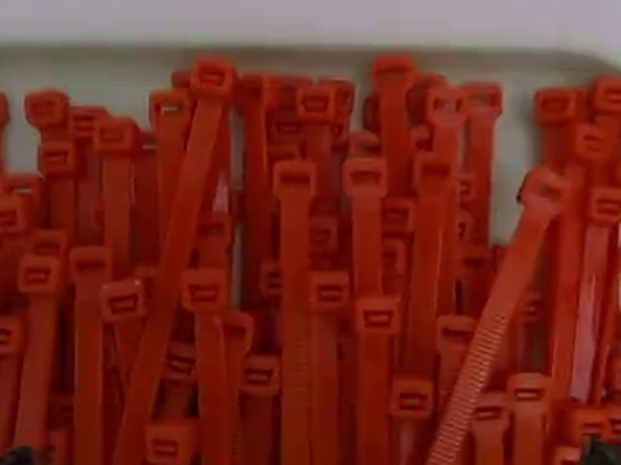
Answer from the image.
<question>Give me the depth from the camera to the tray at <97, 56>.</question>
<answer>Approx. 5.9 inches</answer>
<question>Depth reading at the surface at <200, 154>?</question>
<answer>Approx. 5.4 inches</answer>
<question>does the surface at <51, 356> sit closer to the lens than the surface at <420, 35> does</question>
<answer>Yes</answer>
